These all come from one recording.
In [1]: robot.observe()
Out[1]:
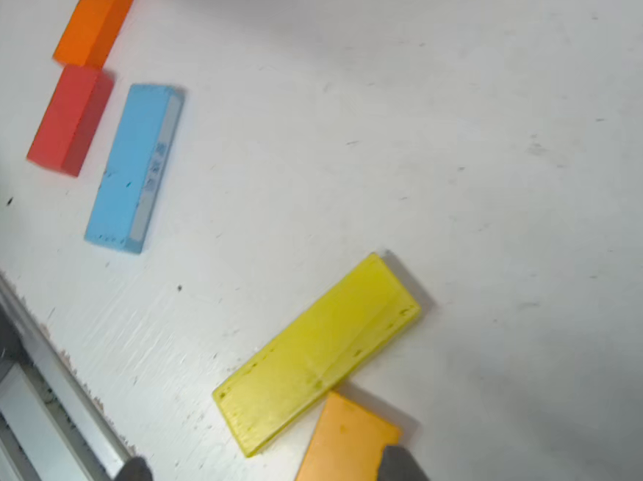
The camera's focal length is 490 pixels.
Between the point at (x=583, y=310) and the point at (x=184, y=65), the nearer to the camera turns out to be the point at (x=583, y=310).
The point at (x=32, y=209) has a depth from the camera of 10 in.
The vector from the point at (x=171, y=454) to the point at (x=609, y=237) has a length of 7 in.
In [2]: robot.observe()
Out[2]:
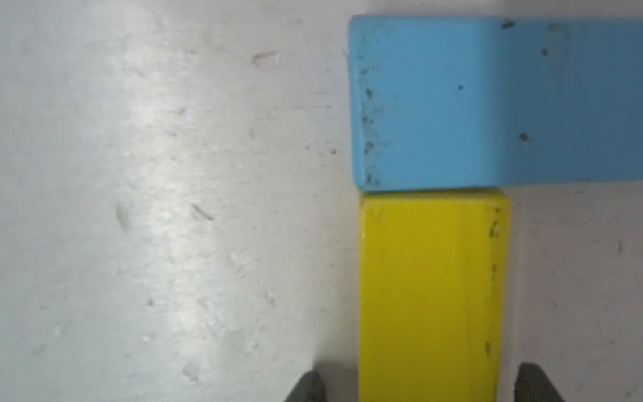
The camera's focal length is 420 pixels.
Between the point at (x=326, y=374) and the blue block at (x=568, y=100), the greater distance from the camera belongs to the point at (x=326, y=374).
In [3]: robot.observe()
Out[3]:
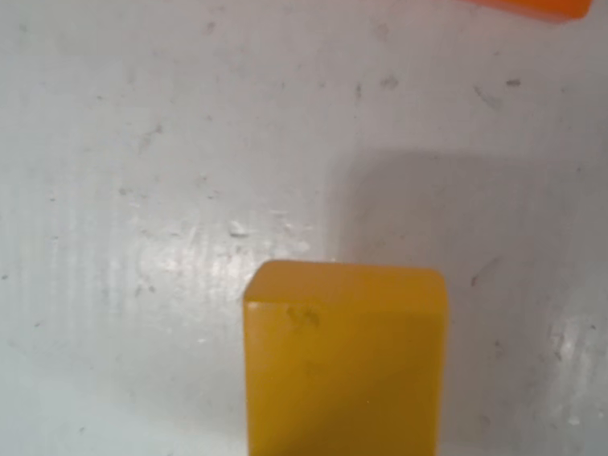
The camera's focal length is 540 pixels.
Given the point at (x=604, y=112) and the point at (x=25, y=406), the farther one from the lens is the point at (x=25, y=406).
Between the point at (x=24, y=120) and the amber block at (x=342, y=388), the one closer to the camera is the amber block at (x=342, y=388).
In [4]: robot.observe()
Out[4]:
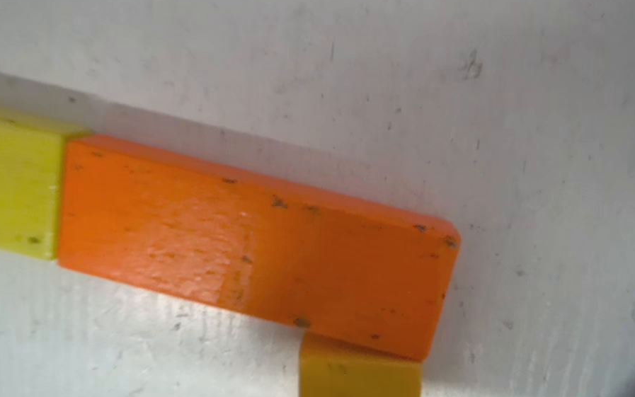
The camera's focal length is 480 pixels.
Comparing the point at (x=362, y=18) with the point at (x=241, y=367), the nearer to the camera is the point at (x=362, y=18).
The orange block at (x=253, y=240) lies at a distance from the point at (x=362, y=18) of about 2 in.
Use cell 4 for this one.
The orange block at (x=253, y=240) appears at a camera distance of 4 in.
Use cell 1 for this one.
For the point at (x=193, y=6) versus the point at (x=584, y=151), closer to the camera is the point at (x=584, y=151).
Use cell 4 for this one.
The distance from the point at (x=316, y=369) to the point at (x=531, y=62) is 3 in.
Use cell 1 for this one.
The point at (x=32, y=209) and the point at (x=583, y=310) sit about 10 in from each other.
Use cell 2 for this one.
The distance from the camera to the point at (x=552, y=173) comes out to 3 in.
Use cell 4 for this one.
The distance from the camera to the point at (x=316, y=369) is 4 in.
